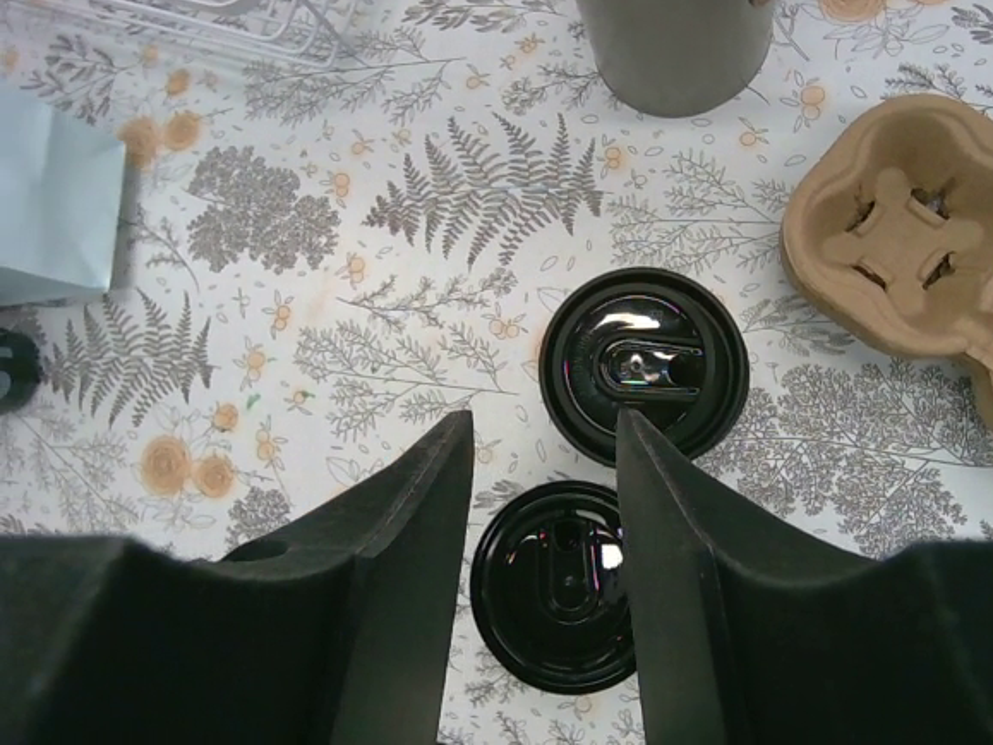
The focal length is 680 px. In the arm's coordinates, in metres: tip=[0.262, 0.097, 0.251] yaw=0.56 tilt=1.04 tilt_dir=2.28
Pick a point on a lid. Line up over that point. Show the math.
Lid: at (551, 608)
Where the gripper would land: (655, 435)
Error right in the image ≈ -0.041 m
Error up in the image ≈ -0.079 m
Image right, in the arm's axes = (cos(yaw), sin(yaw)) = (cos(0.56), sin(0.56)) = (0.847, 0.531)
Image up, in the arm's axes = (-sin(yaw), cos(yaw)) = (-0.531, 0.847)
Move = error right · image right + error up · image up = -0.041 · (0.847, 0.531) + (-0.079) · (-0.531, 0.847) = (0.007, -0.089) m
Goal = tip + move = (0.262, 0.097) + (0.007, -0.089) = (0.269, 0.008) m
Length of the move = √(0.007² + (-0.089)²) = 0.089 m
Lined up to begin with (within 0.02 m)? 0.089 ≥ 0.02, so no
